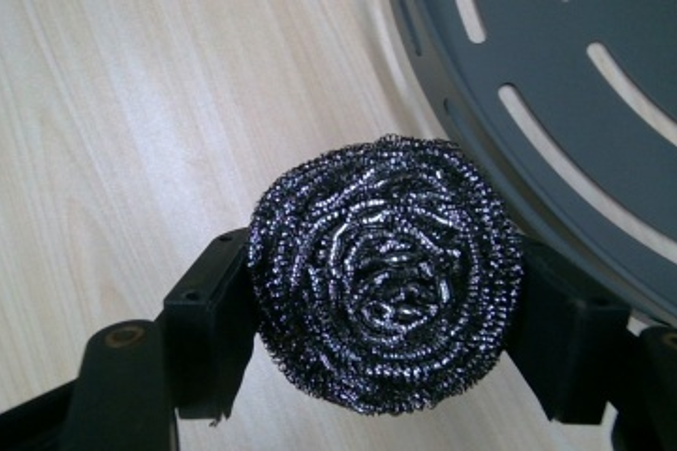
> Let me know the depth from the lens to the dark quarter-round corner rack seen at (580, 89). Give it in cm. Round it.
The range from the camera to the dark quarter-round corner rack seen at (580, 89) is 17 cm.
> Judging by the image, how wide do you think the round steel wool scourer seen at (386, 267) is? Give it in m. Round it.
From the image, the width of the round steel wool scourer seen at (386, 267) is estimated at 0.05 m.
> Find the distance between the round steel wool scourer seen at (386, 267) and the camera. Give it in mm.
In this image, the depth of the round steel wool scourer seen at (386, 267) is roughly 65 mm.
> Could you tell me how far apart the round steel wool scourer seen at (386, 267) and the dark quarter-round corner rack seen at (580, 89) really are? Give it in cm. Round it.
The direct distance between the round steel wool scourer seen at (386, 267) and the dark quarter-round corner rack seen at (580, 89) works out to 16 cm.
